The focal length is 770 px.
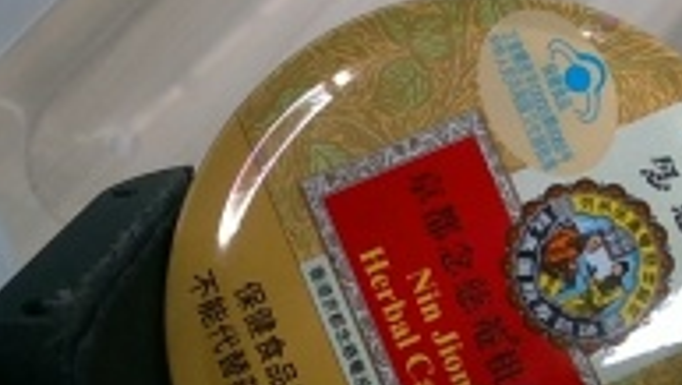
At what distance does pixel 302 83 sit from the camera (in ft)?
0.27

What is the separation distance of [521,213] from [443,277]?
10mm

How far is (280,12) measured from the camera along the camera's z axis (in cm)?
24.2

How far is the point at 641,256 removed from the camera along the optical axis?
0.08m

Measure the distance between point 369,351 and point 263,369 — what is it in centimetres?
1.1

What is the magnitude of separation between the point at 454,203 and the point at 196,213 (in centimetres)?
2.7

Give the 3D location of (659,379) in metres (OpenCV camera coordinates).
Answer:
(0.032, 0.019, 0.076)

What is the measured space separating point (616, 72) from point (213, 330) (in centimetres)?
5.0

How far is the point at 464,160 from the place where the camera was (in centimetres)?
7.8

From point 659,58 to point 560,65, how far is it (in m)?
0.01

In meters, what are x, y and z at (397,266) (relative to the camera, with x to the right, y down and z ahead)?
(0.006, 0.007, 0.078)

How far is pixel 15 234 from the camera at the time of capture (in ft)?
0.76

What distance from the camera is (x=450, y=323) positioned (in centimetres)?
7.7

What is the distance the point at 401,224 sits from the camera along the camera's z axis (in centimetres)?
7.8

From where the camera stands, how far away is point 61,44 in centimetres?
24.6

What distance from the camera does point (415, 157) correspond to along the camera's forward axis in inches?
3.08

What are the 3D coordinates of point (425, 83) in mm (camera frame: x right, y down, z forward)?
(9, -11, 79)

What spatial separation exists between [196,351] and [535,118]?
0.04 meters
